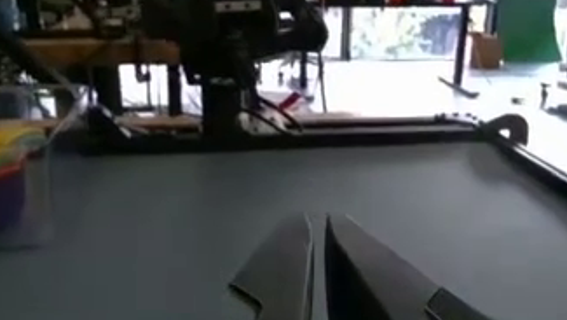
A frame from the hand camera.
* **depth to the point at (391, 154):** 74.4 cm
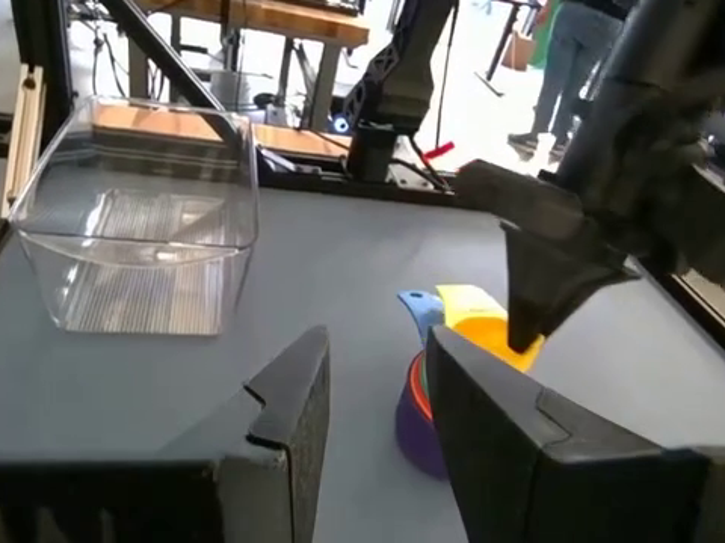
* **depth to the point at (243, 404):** 7.0 cm
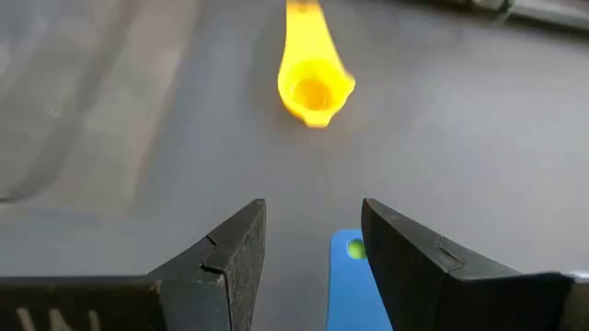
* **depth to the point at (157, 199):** 18.3 cm
